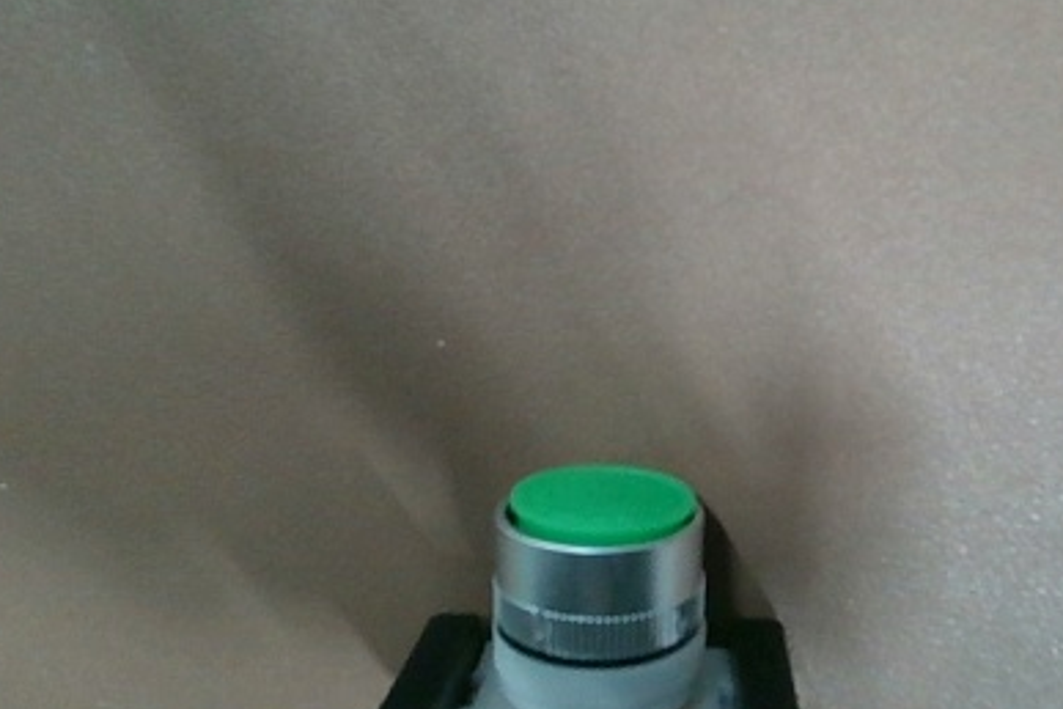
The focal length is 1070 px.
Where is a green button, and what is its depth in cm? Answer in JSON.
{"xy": [611, 507], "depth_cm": 13.2}
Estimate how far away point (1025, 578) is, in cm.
15.1
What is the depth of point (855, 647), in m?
0.15
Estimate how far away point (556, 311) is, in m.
0.15
